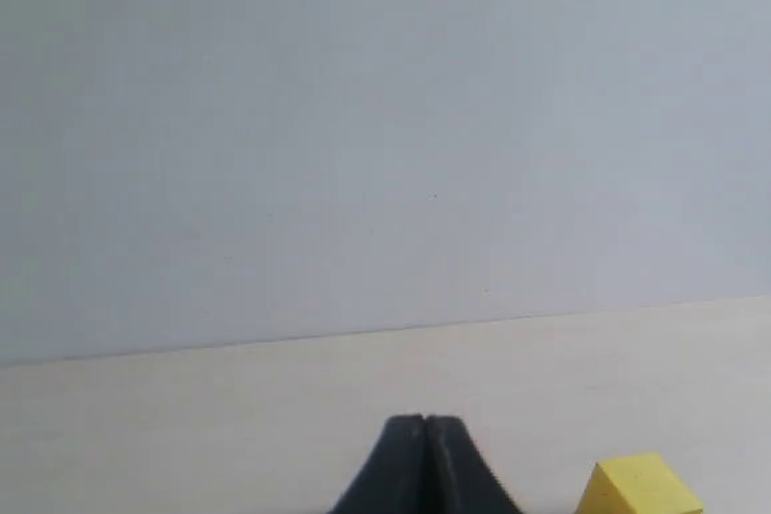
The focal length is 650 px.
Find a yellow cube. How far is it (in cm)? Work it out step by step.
Pixel: (634, 500)
Opposite edges: (579, 506), (700, 504)
Span in pixels = sqrt((700 - 579)^2 + (506 - 504)^2) = 121 px
True span: about 9.1 cm
Distance = focal length * true span / span in pixels = 650 * 9.1 / 121 = 48.9 cm
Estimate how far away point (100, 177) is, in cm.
51.0
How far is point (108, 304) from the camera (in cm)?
57.6
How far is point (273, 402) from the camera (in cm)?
59.5
